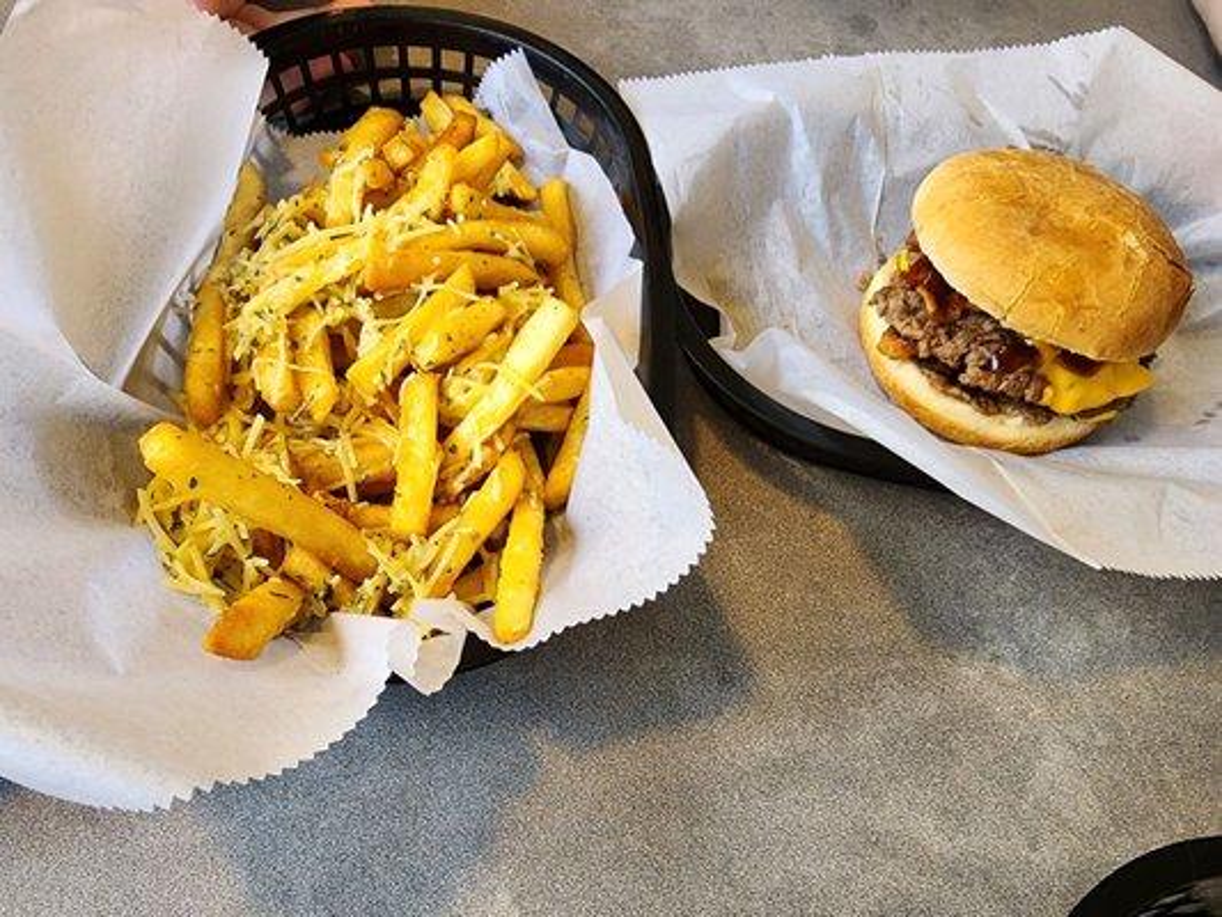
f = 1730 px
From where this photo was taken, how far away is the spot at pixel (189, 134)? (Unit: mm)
587 mm.
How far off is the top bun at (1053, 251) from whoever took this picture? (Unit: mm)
596 mm.
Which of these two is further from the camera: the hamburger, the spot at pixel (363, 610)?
The hamburger.
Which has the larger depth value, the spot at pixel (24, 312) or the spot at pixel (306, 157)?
The spot at pixel (306, 157).
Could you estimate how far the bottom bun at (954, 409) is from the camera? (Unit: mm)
608 mm.
